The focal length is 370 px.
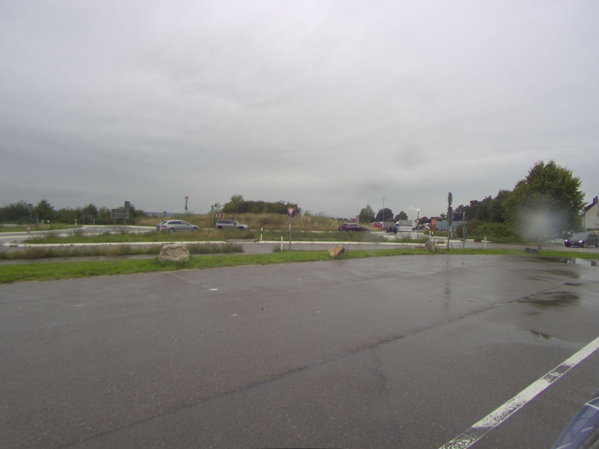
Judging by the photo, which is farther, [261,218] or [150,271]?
[261,218]

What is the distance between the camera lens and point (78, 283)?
24.9 ft

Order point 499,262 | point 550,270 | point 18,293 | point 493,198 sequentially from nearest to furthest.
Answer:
point 18,293
point 550,270
point 499,262
point 493,198

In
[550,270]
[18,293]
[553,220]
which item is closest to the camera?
[18,293]

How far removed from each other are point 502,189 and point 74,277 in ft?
182

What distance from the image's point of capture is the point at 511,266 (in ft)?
40.3

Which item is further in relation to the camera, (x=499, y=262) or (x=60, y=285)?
(x=499, y=262)

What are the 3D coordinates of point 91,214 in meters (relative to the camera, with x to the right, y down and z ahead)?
(-39.45, -1.83, 70.29)

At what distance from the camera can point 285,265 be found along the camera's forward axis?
36.3 feet

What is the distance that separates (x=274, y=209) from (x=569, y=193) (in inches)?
1951

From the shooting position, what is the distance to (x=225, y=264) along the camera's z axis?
35.9ft

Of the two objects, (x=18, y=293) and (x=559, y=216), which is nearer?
(x=18, y=293)

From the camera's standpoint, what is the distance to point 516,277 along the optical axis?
996 centimetres

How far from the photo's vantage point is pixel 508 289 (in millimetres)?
8110

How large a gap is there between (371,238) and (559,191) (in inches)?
647

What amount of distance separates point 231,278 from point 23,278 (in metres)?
4.35

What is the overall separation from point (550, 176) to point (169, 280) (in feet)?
77.9

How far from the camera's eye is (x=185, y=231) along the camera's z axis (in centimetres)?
3733

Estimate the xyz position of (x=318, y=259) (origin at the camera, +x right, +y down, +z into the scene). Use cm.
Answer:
(66, 117, 1306)

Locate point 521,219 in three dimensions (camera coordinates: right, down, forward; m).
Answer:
(14.18, -0.28, 23.78)

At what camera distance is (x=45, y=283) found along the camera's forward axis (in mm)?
7471

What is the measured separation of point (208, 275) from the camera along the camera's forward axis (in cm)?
887

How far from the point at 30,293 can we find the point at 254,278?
4.26m
